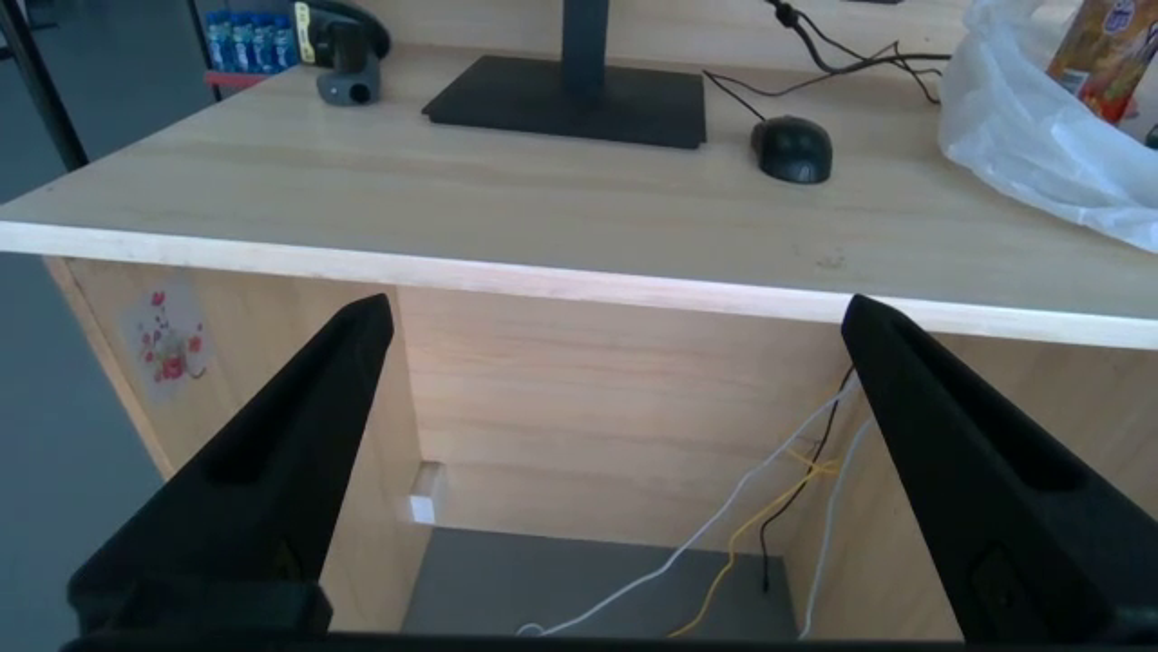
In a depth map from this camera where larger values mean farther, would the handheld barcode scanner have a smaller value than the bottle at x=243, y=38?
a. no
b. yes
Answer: b
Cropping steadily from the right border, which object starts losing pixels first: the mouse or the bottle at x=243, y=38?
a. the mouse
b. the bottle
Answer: a
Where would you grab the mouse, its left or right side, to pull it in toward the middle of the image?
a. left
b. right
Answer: a
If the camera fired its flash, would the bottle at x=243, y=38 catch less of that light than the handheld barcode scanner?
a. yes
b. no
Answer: a
